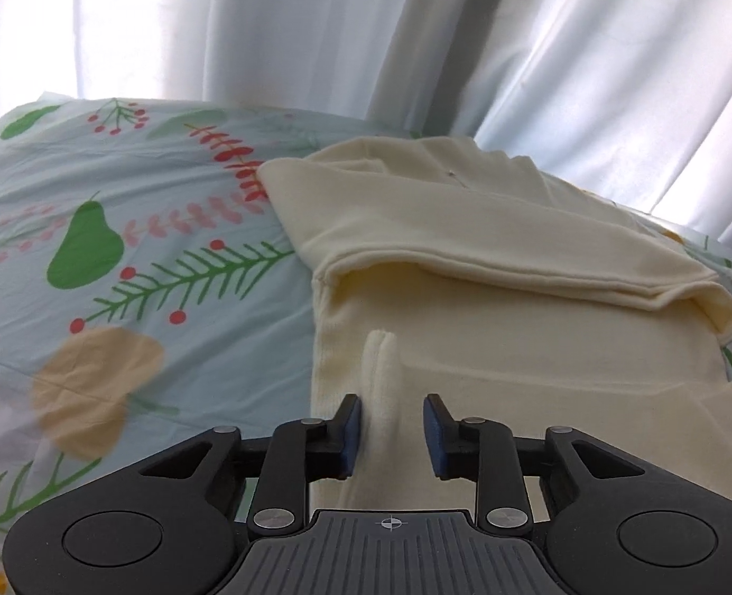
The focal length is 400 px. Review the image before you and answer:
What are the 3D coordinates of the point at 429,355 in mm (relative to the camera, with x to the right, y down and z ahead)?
(35, 32, 215)

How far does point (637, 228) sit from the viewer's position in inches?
15.49

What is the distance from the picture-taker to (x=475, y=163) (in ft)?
1.229

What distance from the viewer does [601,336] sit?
0.845 feet

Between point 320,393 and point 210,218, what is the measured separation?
0.154m

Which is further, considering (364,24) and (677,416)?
(364,24)

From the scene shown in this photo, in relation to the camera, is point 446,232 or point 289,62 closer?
point 446,232

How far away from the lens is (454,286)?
0.826 feet

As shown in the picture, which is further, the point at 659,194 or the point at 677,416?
the point at 659,194

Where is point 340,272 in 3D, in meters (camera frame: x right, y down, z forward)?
(-0.014, -0.013, 0.212)

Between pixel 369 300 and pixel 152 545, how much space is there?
0.598ft

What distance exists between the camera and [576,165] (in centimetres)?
48.5

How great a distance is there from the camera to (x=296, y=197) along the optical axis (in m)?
0.270

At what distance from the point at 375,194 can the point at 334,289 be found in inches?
4.14

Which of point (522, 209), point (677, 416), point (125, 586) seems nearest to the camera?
point (125, 586)

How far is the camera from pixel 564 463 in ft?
0.239

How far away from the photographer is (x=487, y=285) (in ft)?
0.860

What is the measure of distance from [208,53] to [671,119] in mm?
606

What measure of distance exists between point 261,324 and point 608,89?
1.618 ft

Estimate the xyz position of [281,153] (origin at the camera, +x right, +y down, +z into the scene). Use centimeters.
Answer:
(-7.5, -12.6, 32.8)

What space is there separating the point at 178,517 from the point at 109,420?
0.443 feet

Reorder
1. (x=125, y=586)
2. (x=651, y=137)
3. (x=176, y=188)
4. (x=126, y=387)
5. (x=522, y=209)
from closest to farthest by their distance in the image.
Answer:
(x=125, y=586), (x=126, y=387), (x=176, y=188), (x=522, y=209), (x=651, y=137)

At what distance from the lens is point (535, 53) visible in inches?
14.32
